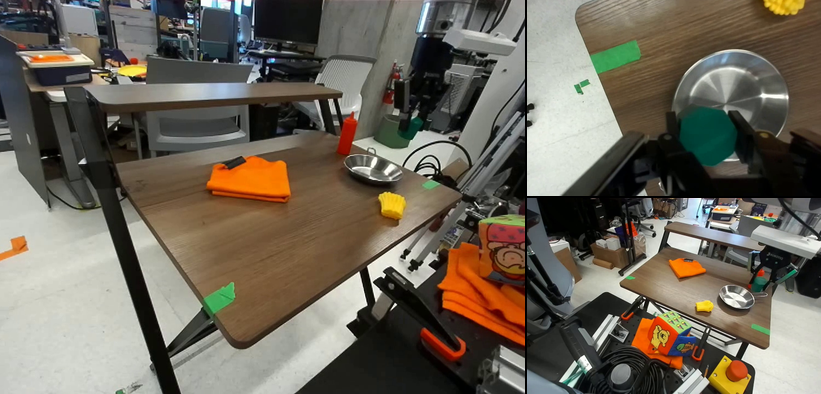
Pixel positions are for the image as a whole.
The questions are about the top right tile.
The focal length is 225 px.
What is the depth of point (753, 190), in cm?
8.9
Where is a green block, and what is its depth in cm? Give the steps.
Location: (708, 137)
Opposite edges: (707, 166), (708, 107)
Apparent size = sqrt((708 - 707)^2 + (166 - 107)^2) = 59 px
Actual size ≈ 4.1 cm
Depth = focal length * actual size / apparent size = 225 * 4.1 / 59 = 15.6 cm
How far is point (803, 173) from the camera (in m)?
0.12
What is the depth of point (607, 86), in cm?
28.9
